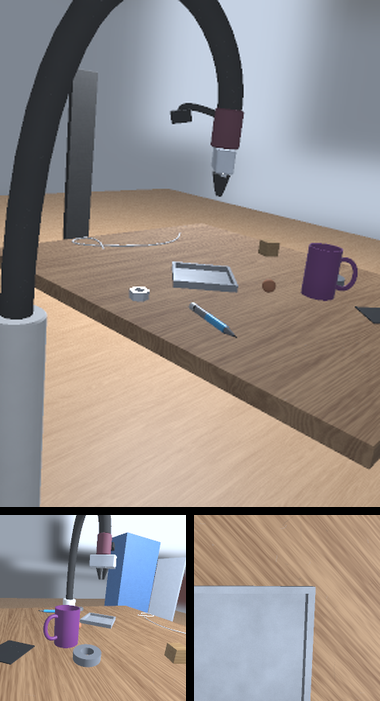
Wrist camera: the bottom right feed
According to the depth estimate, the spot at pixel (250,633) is 31.7 cm from the camera.
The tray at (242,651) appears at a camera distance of 31.8 cm.
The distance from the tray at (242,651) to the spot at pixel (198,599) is 6.7 cm.
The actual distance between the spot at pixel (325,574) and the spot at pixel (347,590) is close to 2.7 cm.
